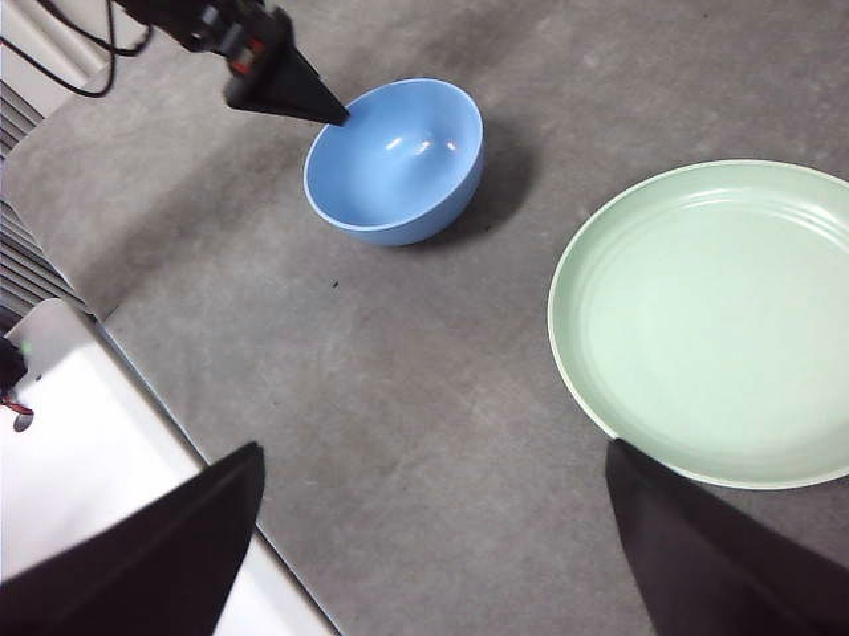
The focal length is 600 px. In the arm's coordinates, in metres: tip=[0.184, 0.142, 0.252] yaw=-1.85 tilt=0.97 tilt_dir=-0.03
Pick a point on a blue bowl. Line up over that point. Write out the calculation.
Blue bowl: at (390, 175)
Where the gripper would land: (583, 600)
Error right in the picture ≈ -0.109 m
Error up in the picture ≈ 0.307 m
Picture right, in the arm's axes = (cos(yaw), sin(yaw)) = (cos(-1.85), sin(-1.85)) = (-0.276, -0.961)
Picture up, in the arm's axes = (-sin(yaw), cos(yaw)) = (0.961, -0.276)
Move = error right · picture right + error up · picture up = -0.109 · (-0.276, -0.961) + 0.307 · (0.961, -0.276) = (0.325, 0.020) m
New position = tip + move = (0.184, 0.142) + (0.325, 0.020) = (0.509, 0.162) m
Distance to move = √(0.325² + 0.020²) = 0.326 m
Lined up before the move (within 0.02 m)? 0.326 ≥ 0.02, so no
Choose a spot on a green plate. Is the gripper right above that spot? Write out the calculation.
Green plate: at (699, 294)
Where the gripper would land: (583, 600)
Error right in the picture ≈ 0.090 m
Error up in the picture ≈ 0.161 m
Picture right, in the arm's axes = (cos(yaw), sin(yaw)) = (cos(-1.85), sin(-1.85)) = (-0.276, -0.961)
Picture up, in the arm's axes = (-sin(yaw), cos(yaw)) = (0.961, -0.276)
Move = error right · picture right + error up · picture up = 0.090 · (-0.276, -0.961) + 0.161 · (0.961, -0.276) = (0.130, -0.131) m
New position = tip + move = (0.184, 0.142) + (0.130, -0.131) = (0.314, 0.011) m
Distance to move = √(0.130² + (-0.131)²) = 0.185 m
Lined up (within 0.02 m)? 0.185 ≥ 0.02, so no
